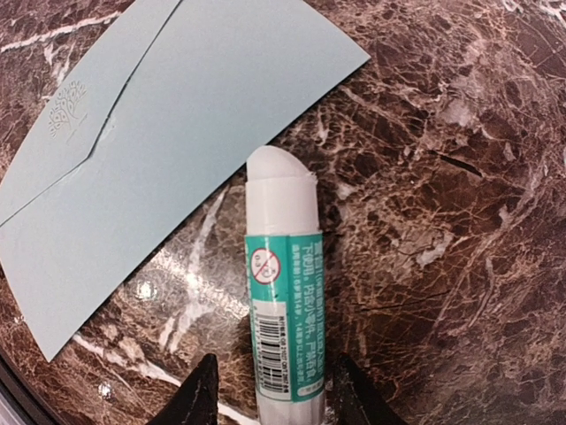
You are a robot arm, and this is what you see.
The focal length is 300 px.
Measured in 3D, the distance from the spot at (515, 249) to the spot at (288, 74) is 10.5 cm.
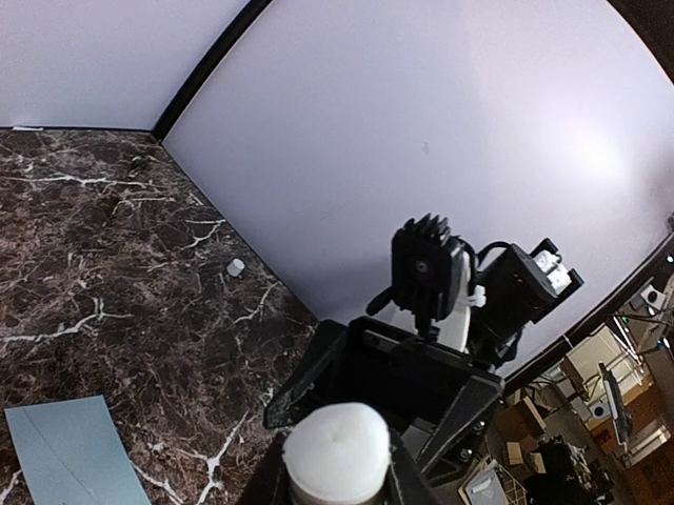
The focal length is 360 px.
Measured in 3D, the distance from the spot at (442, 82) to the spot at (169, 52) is 56.6 cm.
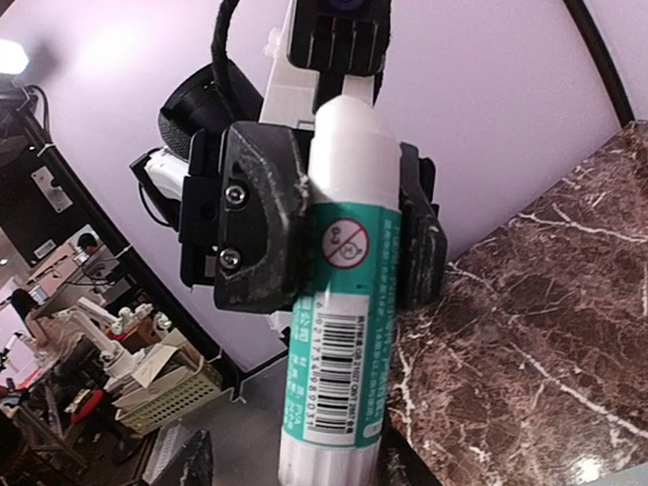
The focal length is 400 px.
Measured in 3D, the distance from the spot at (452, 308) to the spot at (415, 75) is 39.2 cm.
